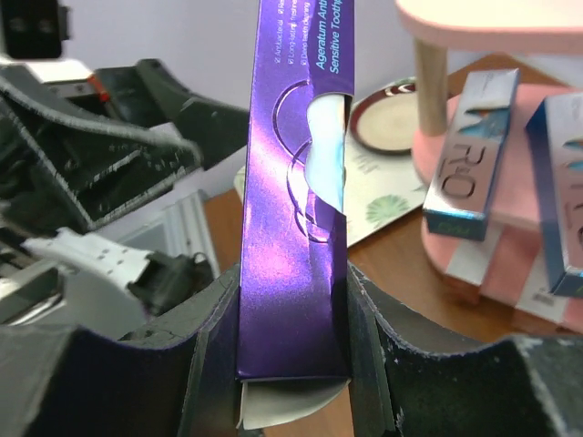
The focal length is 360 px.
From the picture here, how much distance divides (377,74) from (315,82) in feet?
2.19

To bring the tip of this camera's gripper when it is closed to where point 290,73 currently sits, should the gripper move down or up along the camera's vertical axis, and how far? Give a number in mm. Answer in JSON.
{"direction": "up", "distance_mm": 77}

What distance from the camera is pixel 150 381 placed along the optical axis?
53 mm

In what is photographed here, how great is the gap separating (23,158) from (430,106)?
345 mm

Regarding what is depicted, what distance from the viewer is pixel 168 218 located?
2.486 feet

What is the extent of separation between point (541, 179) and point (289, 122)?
273mm

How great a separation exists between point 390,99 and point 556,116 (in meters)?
0.46

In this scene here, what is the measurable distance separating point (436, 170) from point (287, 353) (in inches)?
10.22

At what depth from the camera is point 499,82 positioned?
0.35 metres

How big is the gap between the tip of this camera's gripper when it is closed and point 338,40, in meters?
0.10

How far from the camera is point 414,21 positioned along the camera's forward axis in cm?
24.3

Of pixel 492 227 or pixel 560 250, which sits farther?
pixel 492 227

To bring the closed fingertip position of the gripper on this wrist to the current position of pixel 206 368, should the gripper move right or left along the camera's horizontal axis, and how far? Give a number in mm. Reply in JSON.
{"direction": "left", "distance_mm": 20}

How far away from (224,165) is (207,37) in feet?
0.82

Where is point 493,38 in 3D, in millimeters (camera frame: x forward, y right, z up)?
(207, 114, 109)

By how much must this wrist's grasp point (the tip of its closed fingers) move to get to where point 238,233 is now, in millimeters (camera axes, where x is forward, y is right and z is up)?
(525, -112, 0)

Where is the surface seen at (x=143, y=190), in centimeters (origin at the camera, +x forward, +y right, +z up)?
(20.3, -8.8, 1.9)

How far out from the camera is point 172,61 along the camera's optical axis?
58.2 cm

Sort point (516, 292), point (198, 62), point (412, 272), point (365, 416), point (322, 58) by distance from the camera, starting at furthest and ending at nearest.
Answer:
point (198, 62), point (412, 272), point (516, 292), point (322, 58), point (365, 416)

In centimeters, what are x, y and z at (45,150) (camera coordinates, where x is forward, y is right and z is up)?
(19.5, -14.0, 4.1)

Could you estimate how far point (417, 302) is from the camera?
0.49 metres

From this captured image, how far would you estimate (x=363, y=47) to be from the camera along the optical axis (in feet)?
2.25

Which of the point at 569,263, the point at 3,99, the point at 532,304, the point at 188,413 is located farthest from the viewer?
the point at 532,304

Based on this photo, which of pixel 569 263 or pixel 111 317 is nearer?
pixel 569 263

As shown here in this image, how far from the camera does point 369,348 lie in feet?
0.31

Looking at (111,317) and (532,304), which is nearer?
(532,304)

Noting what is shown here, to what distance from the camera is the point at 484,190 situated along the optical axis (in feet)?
0.95
